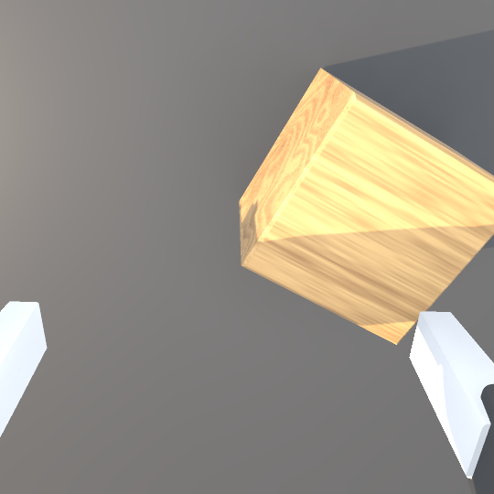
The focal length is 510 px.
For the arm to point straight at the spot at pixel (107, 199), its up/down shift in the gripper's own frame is 0.014 m up.
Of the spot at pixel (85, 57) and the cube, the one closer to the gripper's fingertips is the cube.
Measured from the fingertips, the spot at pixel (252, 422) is 0.082 m away.
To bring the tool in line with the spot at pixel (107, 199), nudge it left.
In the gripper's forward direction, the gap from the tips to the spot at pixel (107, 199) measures 0.043 m.
